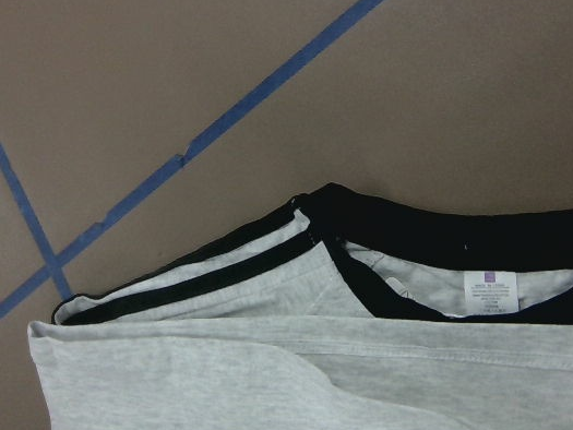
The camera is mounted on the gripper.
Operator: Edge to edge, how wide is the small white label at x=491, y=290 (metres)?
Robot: Something like 0.025 metres.
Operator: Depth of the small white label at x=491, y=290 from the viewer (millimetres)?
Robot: I'd say 258 millimetres.
